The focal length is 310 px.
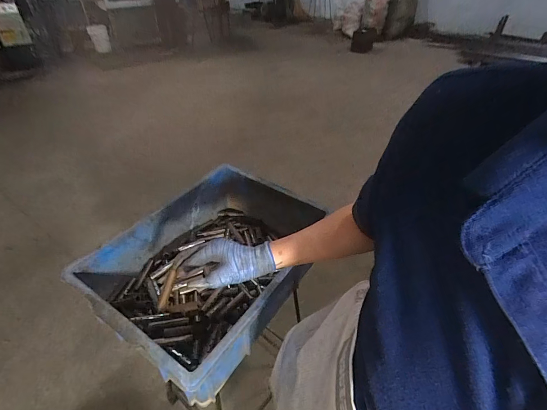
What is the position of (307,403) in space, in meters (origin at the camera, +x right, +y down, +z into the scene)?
(0.041, 0.243, 0.373)

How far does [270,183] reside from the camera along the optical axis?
813 mm

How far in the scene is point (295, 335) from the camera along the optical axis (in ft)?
1.676

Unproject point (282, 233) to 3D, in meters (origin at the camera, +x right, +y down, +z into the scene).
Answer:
(0.026, 0.085, 0.914)

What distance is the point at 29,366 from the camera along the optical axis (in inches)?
48.64

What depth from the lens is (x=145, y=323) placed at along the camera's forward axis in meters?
0.604

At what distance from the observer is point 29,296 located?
1473mm

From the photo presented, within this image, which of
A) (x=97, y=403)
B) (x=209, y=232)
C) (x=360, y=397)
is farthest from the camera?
(x=97, y=403)

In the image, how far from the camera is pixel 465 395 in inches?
6.77

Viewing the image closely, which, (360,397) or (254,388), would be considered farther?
(254,388)

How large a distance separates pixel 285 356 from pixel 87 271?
0.430m

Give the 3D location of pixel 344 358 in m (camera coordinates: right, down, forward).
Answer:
(0.073, 0.159, 0.317)

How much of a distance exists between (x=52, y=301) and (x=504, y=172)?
1794mm

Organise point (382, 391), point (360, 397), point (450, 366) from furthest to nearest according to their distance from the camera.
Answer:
point (360, 397)
point (382, 391)
point (450, 366)

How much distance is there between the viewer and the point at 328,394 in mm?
328

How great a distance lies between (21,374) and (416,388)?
5.210ft

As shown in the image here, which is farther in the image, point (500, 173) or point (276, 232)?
point (276, 232)

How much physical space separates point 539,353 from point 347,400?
0.192m

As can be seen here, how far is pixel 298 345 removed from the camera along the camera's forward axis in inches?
18.81

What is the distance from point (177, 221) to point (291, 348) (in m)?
0.454

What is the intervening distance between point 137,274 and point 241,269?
40.2 centimetres

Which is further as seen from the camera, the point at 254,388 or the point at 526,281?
the point at 254,388

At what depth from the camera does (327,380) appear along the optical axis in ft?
1.147
